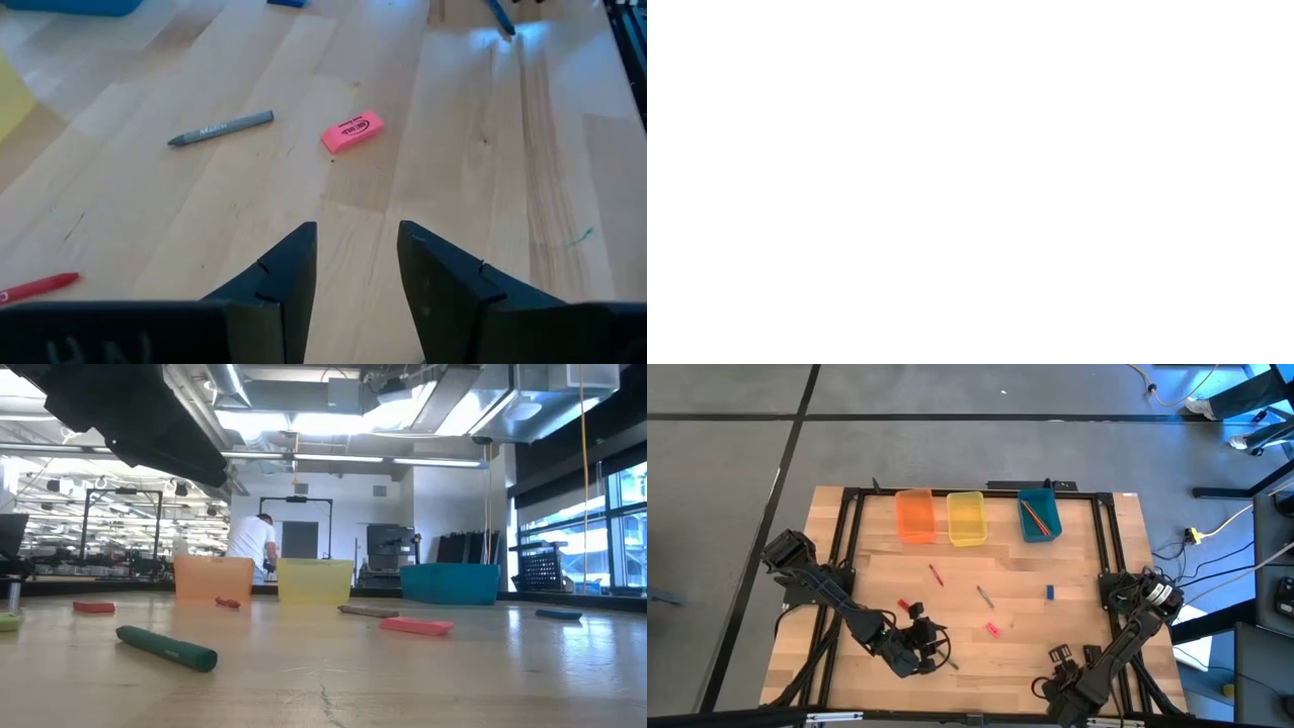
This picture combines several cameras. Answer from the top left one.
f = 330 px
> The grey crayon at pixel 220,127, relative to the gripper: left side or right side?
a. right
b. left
b.
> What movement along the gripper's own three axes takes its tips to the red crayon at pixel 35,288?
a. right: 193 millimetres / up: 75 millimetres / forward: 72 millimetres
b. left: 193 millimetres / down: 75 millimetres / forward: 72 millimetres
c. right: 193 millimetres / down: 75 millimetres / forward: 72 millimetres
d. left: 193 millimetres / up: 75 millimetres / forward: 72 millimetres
b.
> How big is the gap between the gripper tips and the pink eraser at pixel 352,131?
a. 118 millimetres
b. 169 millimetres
b.
